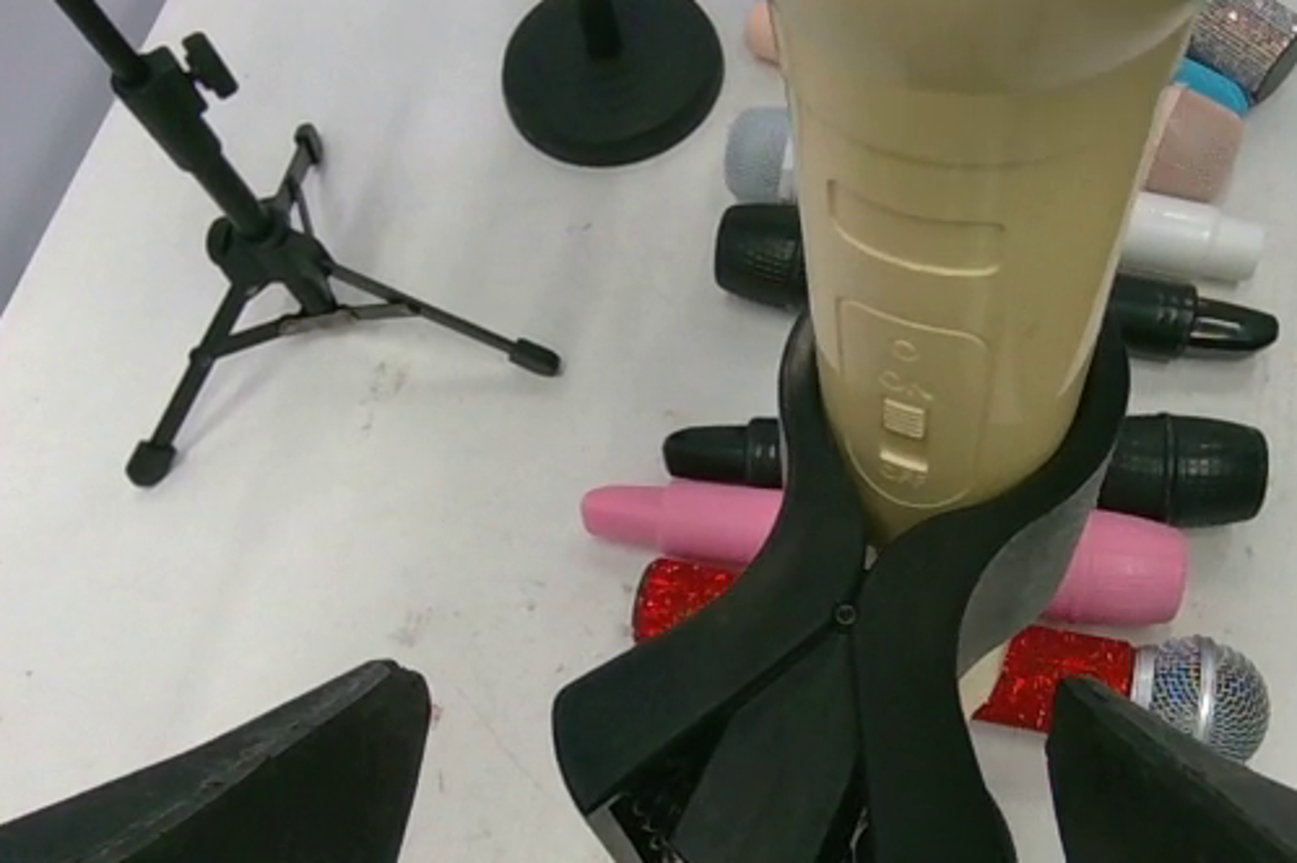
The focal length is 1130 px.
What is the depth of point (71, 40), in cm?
57.0
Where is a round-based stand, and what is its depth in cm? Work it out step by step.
Position in the image: (601, 110)
Opposite edges: (507, 98), (718, 45)
Apparent size = sqrt((718 - 507)^2 + (98 - 45)^2) = 218 px
Real size ≈ 10.7 cm
Depth = focal length * real size / apparent size = 1130 * 10.7 / 218 = 55.5 cm
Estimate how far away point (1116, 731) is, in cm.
11.9
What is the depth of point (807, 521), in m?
0.186
